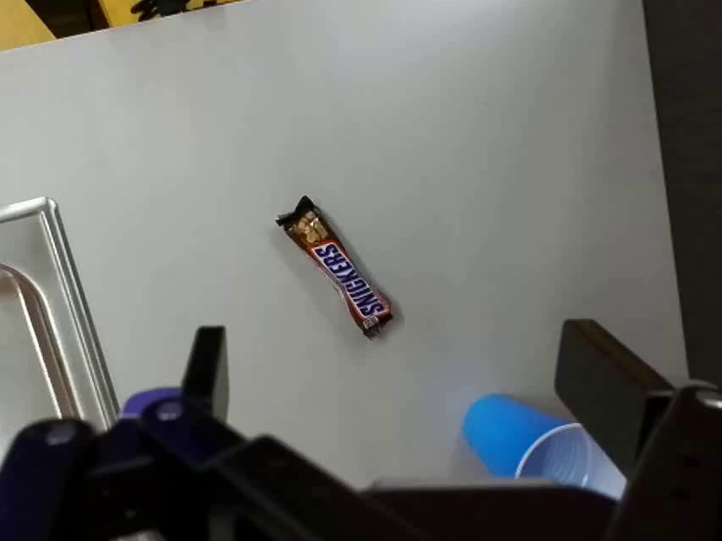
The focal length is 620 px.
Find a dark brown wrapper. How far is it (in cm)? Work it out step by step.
Position in the image: (306, 226)
Opposite edges: (294, 211), (384, 325)
Span in pixels = sqrt((384 - 294)^2 + (325 - 211)^2) = 145 px
True span: about 12.1 cm
Depth = focal length * true span / span in pixels = 620 * 12.1 / 145 = 51.7 cm
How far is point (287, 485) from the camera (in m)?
0.085
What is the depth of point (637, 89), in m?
0.543
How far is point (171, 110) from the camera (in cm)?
48.4
